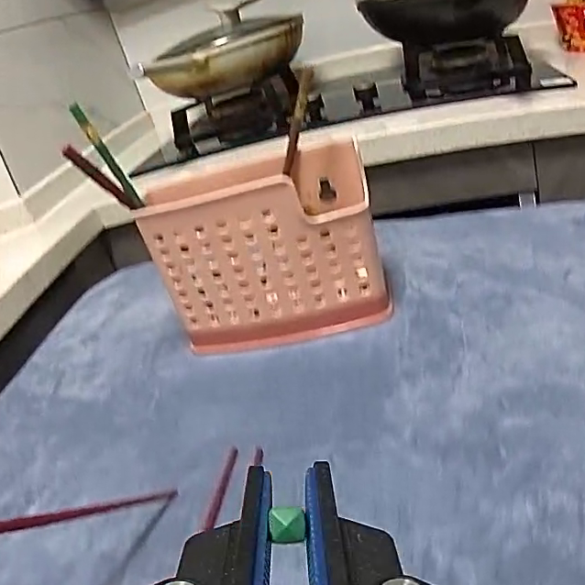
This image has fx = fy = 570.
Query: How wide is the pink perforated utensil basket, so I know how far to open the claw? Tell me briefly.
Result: Something like 179 millimetres.
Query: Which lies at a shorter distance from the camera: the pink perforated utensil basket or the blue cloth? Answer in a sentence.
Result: The blue cloth is nearer.
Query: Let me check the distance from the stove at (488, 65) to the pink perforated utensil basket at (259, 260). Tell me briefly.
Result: 703 millimetres or so.
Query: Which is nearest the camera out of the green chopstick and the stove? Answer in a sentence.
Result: That's the green chopstick.
